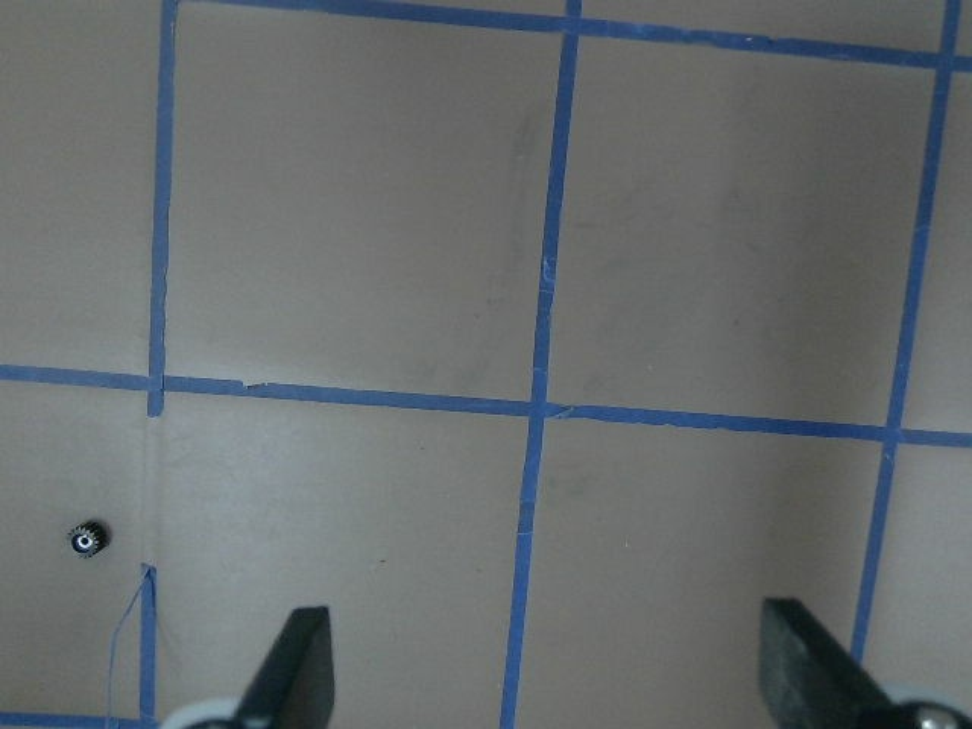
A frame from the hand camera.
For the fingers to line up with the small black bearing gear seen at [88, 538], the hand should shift 27 centimetres left.
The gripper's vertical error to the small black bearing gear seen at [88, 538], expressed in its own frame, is 9 centimetres down.
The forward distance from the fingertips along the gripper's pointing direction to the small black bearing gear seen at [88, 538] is 29 centimetres.
